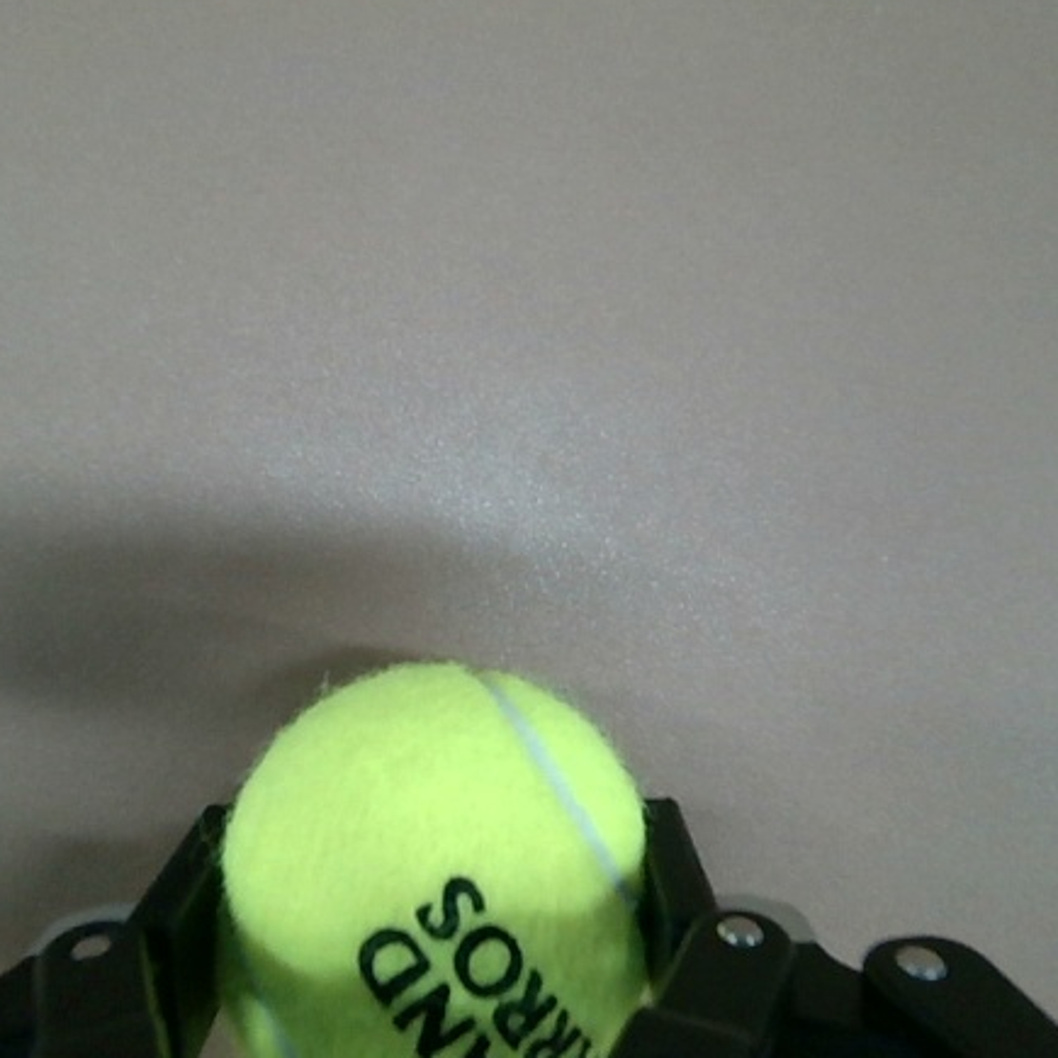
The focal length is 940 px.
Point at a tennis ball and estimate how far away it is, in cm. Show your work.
Position in the image: (436, 835)
Edges: (224, 880), (640, 880)
Size in the image = 640 - 224 = 416 px
Real size ~ 5.9 cm
Depth = focal length * real size / size in the image = 940 * 5.9 / 416 = 13.3 cm
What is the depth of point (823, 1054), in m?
0.101
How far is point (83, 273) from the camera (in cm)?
16.8
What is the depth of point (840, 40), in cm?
19.1
